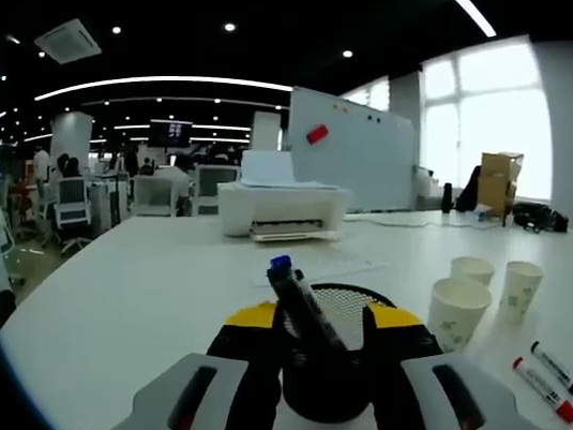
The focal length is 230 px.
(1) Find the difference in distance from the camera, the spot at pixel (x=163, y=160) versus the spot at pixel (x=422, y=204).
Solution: 0.70 m
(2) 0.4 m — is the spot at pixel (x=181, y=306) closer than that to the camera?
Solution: yes
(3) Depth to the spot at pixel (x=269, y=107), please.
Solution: 5.26 m
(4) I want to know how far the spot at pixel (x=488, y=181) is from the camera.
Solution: 1.04 m
